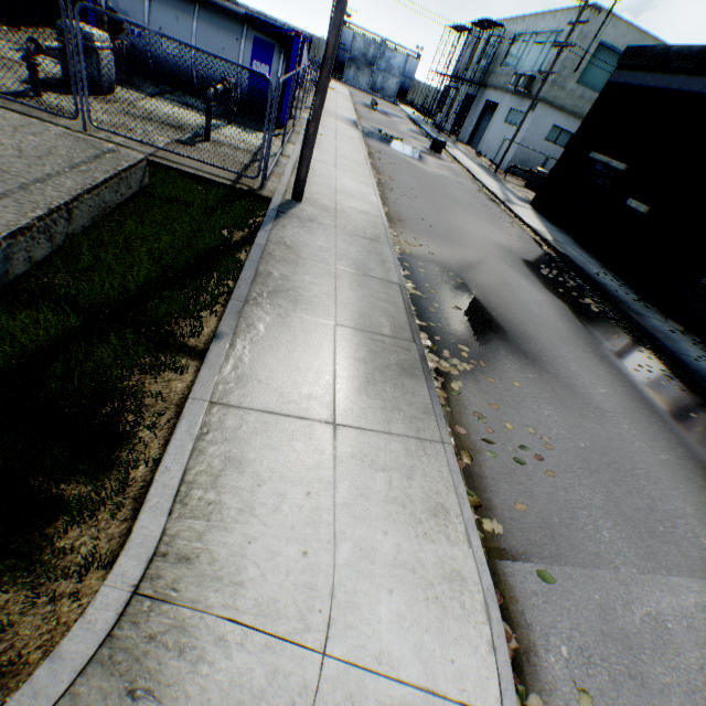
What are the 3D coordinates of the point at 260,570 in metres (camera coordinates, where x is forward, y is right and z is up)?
(2.64, -0.69, -1.63)

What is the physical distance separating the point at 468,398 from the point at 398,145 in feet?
72.7

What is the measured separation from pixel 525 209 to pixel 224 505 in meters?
20.8

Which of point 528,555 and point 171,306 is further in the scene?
point 171,306

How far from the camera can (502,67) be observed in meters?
32.1

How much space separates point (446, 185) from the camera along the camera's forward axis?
17.4m

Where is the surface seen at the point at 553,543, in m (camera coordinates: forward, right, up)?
(3.90, 2.21, -2.10)

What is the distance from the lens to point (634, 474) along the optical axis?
17.3ft

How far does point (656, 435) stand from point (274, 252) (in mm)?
7598

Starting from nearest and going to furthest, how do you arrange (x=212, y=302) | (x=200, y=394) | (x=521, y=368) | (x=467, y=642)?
(x=467, y=642)
(x=200, y=394)
(x=212, y=302)
(x=521, y=368)

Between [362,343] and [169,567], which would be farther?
[362,343]

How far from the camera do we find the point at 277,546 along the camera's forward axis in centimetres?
280

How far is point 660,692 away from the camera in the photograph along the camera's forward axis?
3.10 meters

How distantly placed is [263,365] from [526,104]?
32.9m

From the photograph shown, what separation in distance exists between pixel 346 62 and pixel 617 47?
38.9 meters

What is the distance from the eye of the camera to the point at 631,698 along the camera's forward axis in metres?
2.99

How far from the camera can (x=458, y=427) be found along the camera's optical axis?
4.76 meters

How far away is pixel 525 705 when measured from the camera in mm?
2719

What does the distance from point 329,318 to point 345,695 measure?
4.15m

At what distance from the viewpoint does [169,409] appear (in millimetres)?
3582

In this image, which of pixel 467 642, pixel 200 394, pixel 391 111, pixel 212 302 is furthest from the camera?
pixel 391 111

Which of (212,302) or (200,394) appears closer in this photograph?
(200,394)

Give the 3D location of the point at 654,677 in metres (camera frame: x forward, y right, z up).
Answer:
(3.18, 2.72, -2.93)
